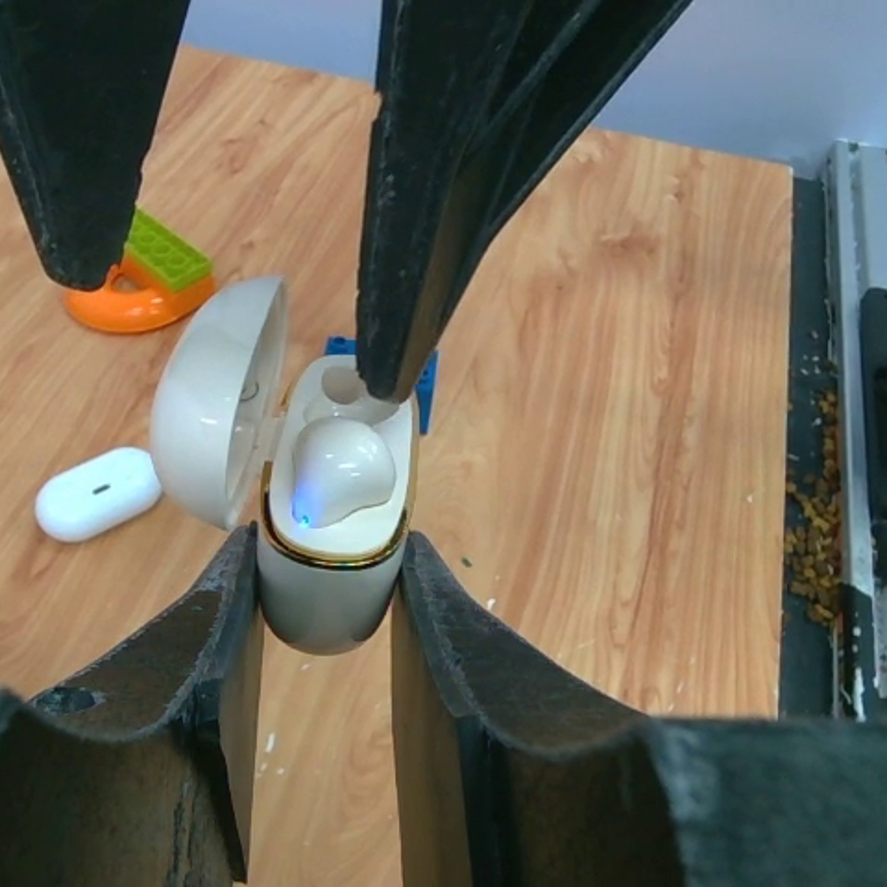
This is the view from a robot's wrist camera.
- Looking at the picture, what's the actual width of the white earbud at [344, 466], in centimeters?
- Just about 1.4cm.
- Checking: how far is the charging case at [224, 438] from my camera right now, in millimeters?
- The camera is 103mm from the charging case at [224, 438].
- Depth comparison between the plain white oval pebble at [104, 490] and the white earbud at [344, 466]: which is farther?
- That's the plain white oval pebble.
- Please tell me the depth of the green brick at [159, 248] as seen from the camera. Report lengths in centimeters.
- Looks like 52.0cm.
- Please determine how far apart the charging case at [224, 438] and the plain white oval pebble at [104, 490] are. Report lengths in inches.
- The distance is about 12.7in.
